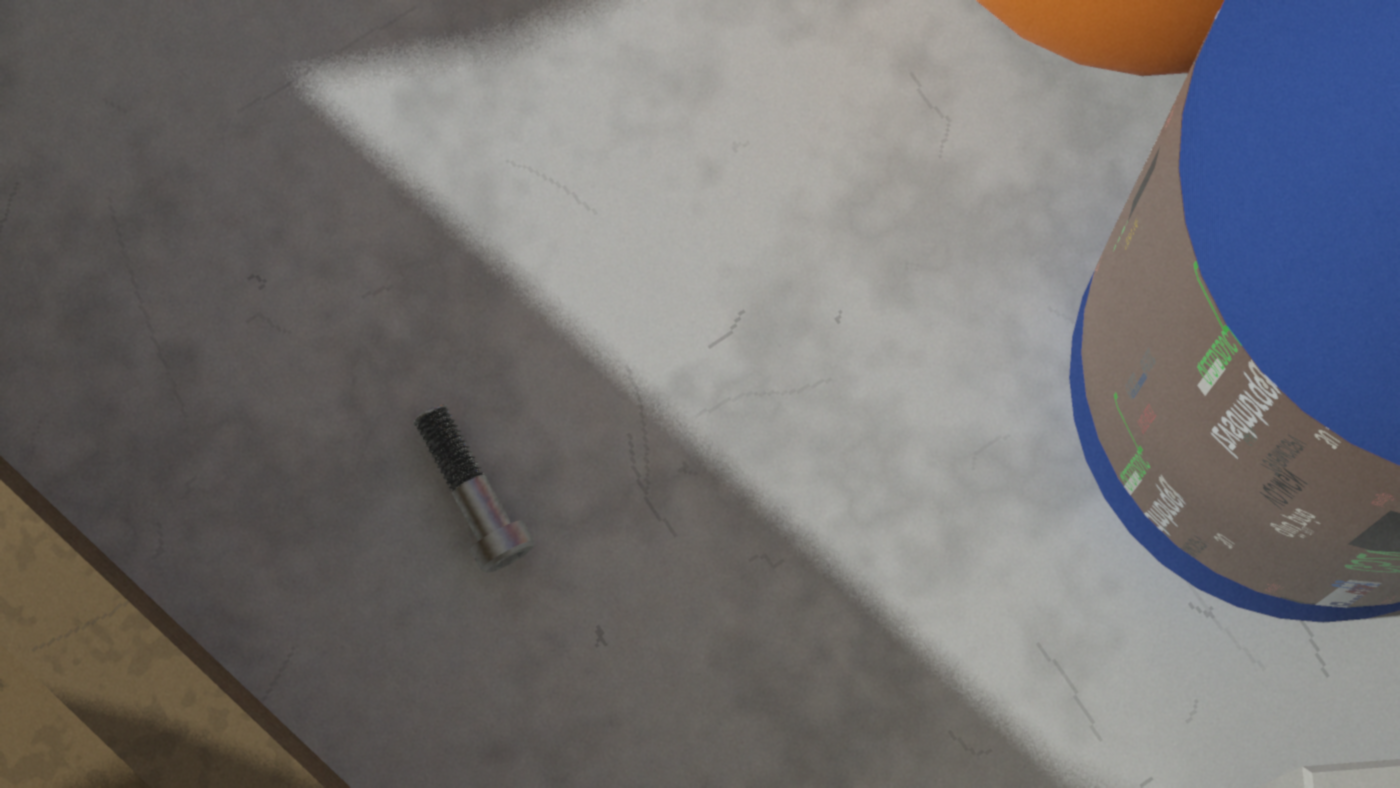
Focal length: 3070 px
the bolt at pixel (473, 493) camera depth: 39.0 centimetres
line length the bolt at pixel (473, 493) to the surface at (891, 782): 6.4 centimetres
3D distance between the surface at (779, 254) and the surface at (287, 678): 8.4 centimetres
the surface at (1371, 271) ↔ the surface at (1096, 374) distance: 10.1 centimetres
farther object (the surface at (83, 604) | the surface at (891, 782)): The surface at (891, 782)
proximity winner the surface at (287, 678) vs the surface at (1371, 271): The surface at (1371, 271)
